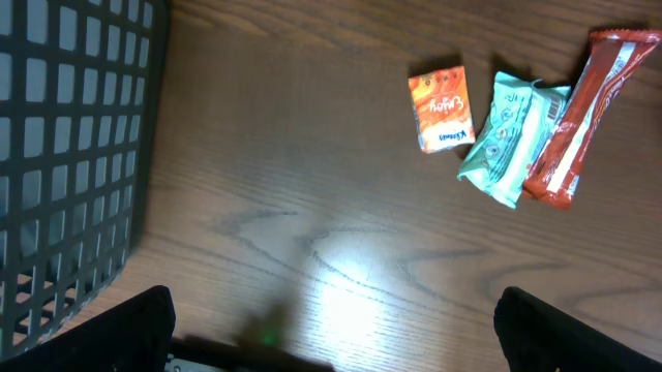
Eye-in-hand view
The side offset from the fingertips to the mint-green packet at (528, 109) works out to 18 centimeters right.
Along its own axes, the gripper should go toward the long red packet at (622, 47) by 26 centimeters right and 5 centimeters up.
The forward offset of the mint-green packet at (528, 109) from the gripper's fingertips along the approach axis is 23 centimeters.
